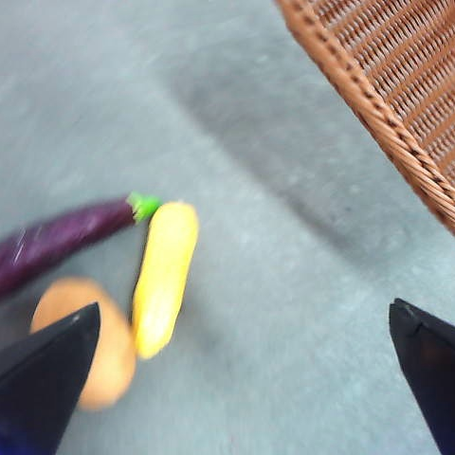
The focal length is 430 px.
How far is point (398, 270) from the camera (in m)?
0.443
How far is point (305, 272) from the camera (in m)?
0.420
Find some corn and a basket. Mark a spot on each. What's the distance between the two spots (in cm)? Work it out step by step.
Corn: pixel (164, 275), depth ~ 35.1 cm
Basket: pixel (447, 114), depth ~ 36.1 cm
Offset in the image plane ~ 27.0 cm
Depth offset = 36.1 - 35.1 = 1.0 cm
Total distance = sqrt(offset in the image plane**2 + depth offset**2) = sqrt(27.0**2 + 1.0**2) = 27.0 cm
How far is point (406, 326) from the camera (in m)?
0.119
